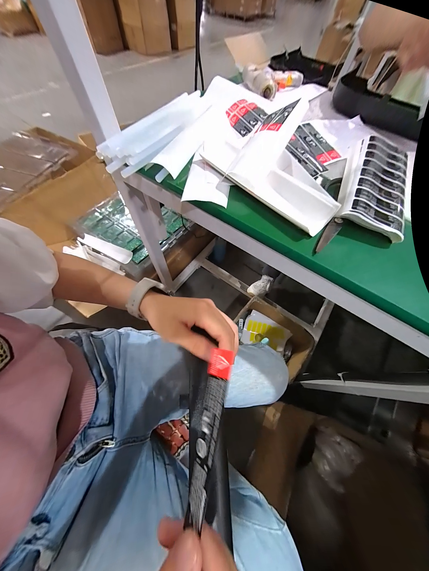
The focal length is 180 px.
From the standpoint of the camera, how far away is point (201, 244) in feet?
3.601

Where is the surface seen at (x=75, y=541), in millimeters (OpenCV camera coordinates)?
(-186, 345, 243)

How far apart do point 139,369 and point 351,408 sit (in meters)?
1.039

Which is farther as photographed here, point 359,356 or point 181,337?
point 359,356

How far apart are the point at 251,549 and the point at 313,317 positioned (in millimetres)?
922

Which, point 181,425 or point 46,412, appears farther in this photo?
point 181,425

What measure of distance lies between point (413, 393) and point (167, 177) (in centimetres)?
59.8

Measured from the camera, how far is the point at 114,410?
0.301m

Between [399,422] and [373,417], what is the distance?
0.271 ft

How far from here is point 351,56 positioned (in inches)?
41.59

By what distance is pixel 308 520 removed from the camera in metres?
0.587

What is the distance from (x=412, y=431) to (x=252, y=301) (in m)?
0.781

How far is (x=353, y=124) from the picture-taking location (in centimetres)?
40.5

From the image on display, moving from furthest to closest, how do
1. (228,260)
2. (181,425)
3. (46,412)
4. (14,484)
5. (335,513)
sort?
1. (228,260)
2. (335,513)
3. (181,425)
4. (46,412)
5. (14,484)

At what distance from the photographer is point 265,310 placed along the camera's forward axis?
0.880 m

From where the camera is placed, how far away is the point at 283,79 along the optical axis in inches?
19.35

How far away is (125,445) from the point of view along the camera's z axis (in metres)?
0.297

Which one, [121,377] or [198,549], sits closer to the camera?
[198,549]

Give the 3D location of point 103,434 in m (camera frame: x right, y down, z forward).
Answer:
(-0.163, 0.219, 0.264)

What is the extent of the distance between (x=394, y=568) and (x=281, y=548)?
1.838 ft

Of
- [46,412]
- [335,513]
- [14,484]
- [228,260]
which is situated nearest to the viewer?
[14,484]

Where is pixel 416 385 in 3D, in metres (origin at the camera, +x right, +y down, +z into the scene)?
(0.370, 0.184, 0.332)

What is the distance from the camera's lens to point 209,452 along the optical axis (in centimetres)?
12.9
